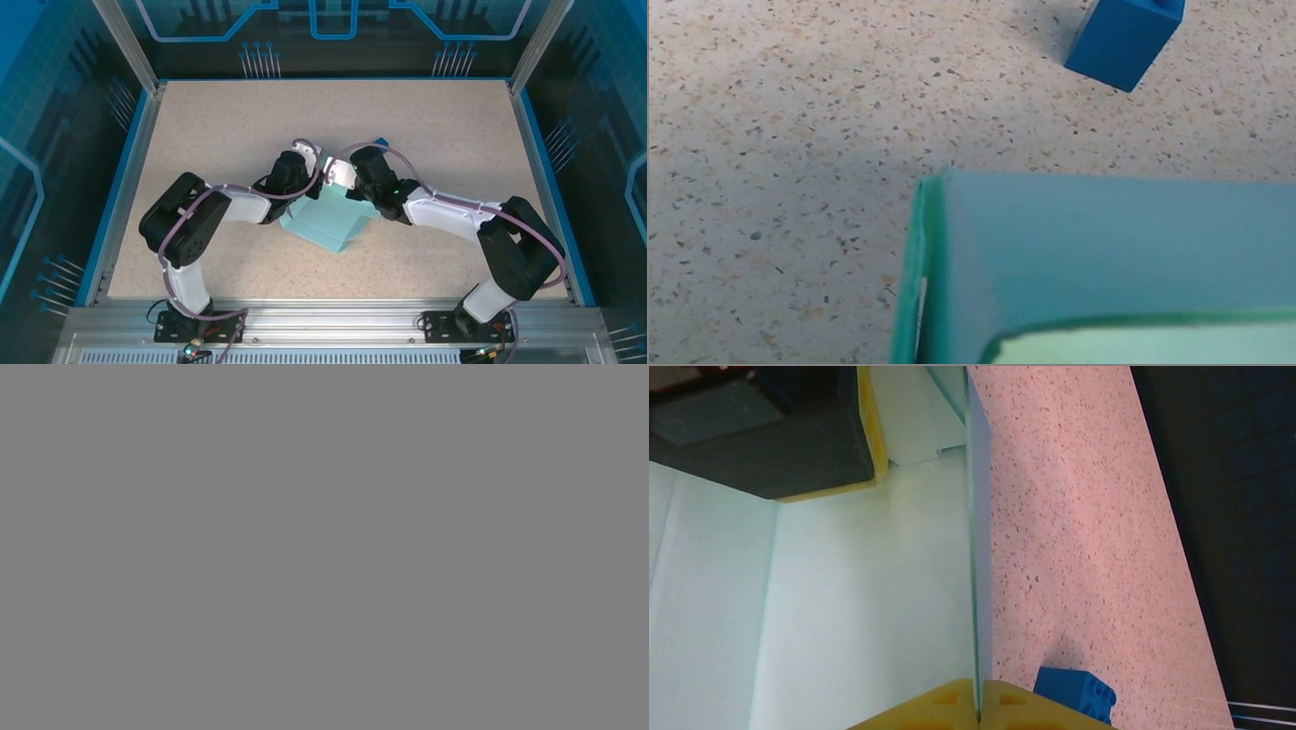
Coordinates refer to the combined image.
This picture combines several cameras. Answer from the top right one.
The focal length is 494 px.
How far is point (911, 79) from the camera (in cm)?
20.4
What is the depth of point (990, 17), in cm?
23.3
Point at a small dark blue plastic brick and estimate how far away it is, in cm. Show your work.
Location: (1128, 19)
Opposite edges: (1096, 4), (1169, 39)
Span in pixels = sqrt((1169 - 1096)^2 + (39 - 4)^2) = 81 px
Real span: about 3.2 cm
Distance = focal length * real span / span in pixels = 494 * 3.2 / 81 = 19.5 cm
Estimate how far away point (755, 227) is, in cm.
16.0
